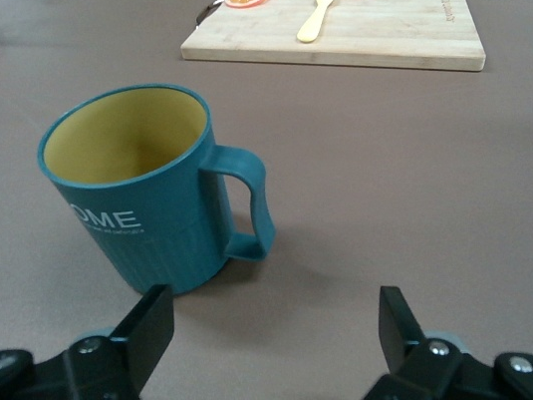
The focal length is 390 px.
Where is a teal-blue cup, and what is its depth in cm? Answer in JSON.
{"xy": [132, 158], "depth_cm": 23.8}
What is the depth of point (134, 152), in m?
0.237
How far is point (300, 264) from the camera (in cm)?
23.8
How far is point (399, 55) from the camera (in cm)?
39.8
